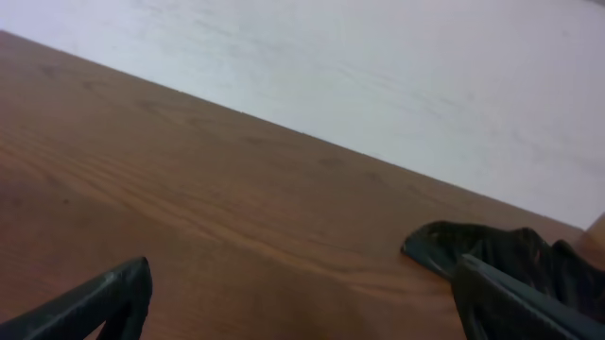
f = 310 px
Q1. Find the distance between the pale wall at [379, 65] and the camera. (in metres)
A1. 0.536 m

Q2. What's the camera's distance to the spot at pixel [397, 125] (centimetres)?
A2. 57.7 cm

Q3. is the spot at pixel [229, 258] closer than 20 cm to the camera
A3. nope

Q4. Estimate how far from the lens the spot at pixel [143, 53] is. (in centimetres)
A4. 59.5 cm

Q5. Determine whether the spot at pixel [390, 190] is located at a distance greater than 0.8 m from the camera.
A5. nope

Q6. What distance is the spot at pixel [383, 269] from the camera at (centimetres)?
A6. 35.5 cm

